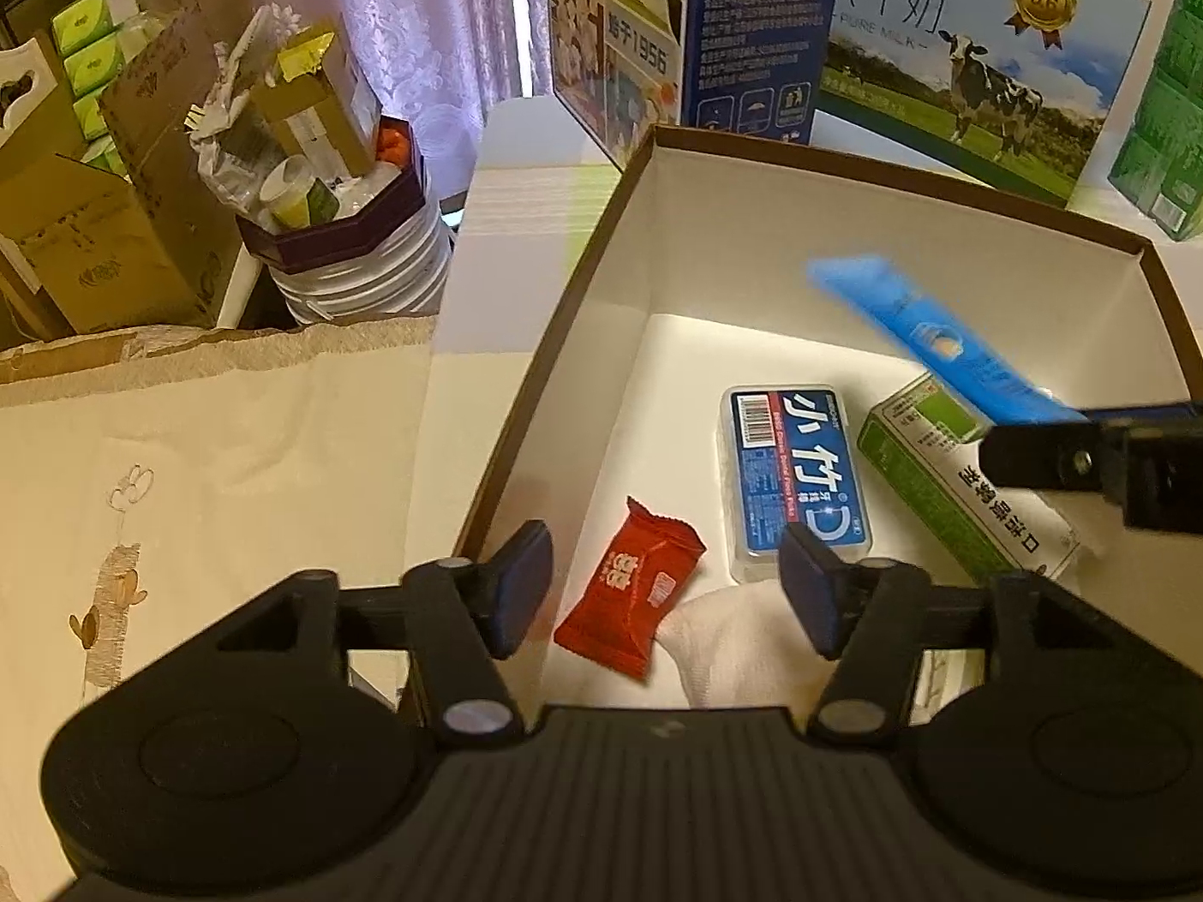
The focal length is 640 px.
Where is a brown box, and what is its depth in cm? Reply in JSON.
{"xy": [323, 112], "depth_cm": 69.2}
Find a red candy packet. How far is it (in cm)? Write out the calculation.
Pixel: (647, 564)
Edges: (595, 571), (671, 607)
Apparent size = sqrt((671 - 595)^2 + (607 - 571)^2) = 84 px
Real size: about 3.2 cm
Distance = focal length * real size / apparent size = 640 * 3.2 / 84 = 24.4 cm
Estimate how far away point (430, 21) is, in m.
1.14
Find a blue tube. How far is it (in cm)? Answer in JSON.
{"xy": [870, 286], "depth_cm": 20.9}
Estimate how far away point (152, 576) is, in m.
0.49
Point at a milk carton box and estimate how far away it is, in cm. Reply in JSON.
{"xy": [980, 38], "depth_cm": 37.5}
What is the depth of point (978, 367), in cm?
18.2
